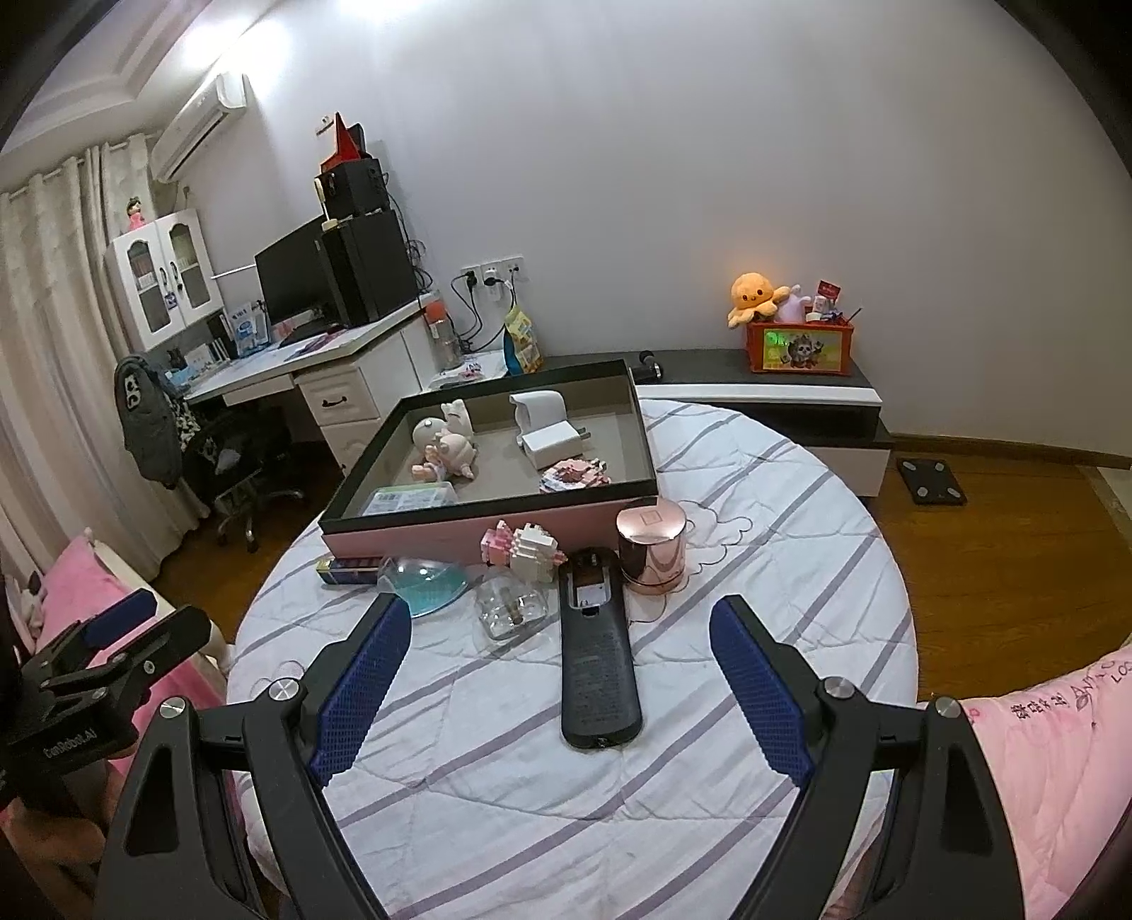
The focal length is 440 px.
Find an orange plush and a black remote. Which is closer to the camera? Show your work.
Orange plush: at (758, 298), depth: about 106.7 cm
Black remote: at (598, 659), depth: about 24.0 cm
Compare the depths: 24.0 < 106.7
Closer to the camera: black remote
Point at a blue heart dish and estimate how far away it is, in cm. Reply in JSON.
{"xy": [425, 579], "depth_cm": 31.0}
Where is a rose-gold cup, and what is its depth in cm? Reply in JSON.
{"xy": [651, 549], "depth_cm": 25.9}
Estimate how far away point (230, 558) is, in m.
1.619
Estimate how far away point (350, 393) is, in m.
1.211
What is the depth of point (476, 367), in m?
1.394
